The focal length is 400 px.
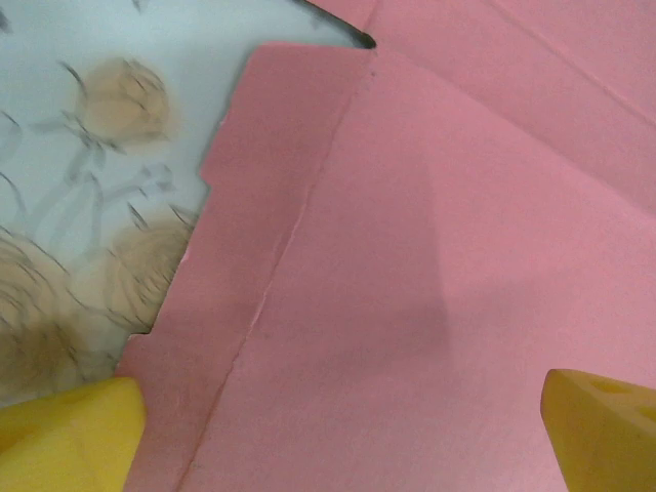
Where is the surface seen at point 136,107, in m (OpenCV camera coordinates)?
(-0.043, -0.031, 0.088)

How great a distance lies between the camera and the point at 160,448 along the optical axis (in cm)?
9.8

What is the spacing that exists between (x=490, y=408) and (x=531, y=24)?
11.5cm

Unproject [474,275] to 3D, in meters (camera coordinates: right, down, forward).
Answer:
(0.042, 0.008, 0.117)

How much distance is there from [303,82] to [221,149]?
2.6 cm

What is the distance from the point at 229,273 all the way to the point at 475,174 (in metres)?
0.073

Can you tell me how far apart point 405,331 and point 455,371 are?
0.022m

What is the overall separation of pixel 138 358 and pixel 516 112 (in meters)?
0.120

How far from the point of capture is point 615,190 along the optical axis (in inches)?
5.05

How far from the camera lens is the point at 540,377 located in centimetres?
12.9

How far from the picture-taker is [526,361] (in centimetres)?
12.6

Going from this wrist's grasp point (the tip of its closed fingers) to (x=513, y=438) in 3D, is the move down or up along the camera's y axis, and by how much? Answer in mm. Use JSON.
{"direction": "down", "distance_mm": 28}

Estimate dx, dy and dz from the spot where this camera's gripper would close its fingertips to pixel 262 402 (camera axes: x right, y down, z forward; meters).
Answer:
(-0.020, 0.006, 0.010)

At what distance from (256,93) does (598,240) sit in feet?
0.377

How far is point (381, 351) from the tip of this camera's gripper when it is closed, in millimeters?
22

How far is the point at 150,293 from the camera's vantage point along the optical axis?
93 millimetres

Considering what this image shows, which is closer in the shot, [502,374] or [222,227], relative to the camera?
[222,227]

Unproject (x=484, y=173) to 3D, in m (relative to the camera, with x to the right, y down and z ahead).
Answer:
(0.044, -0.021, 0.114)

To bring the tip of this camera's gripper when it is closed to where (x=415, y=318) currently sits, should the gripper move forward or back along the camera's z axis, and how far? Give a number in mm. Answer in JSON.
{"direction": "forward", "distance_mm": 19}

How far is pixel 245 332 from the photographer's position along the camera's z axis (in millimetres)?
100

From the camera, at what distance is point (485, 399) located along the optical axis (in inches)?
4.86

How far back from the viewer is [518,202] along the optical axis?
0.118 m

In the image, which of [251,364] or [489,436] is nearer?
[251,364]

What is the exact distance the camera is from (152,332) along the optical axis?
0.310 ft
